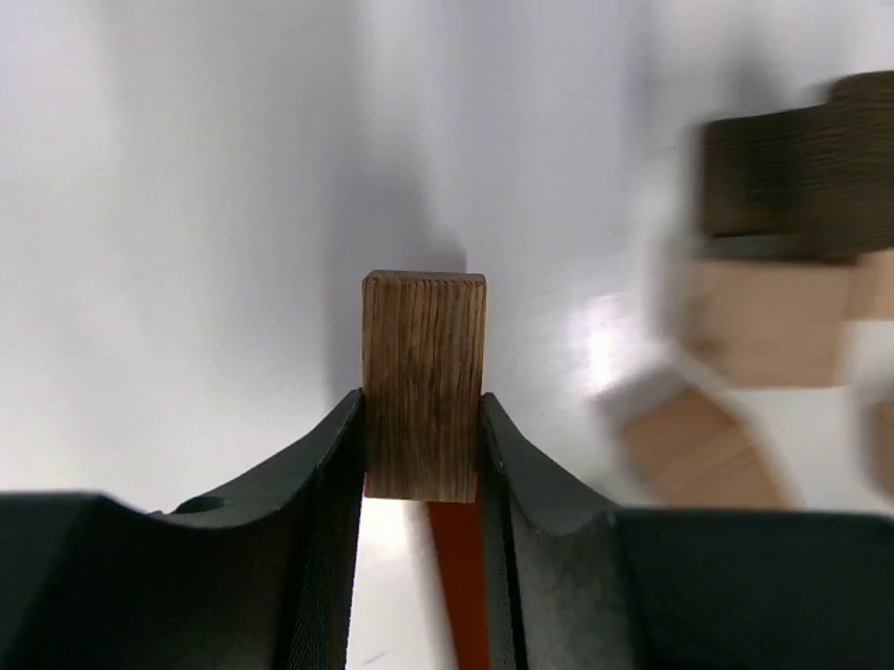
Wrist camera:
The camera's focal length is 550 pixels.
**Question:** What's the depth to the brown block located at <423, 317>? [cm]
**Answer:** 13.1 centimetres

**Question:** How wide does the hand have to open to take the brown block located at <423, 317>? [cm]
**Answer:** 2.8 centimetres

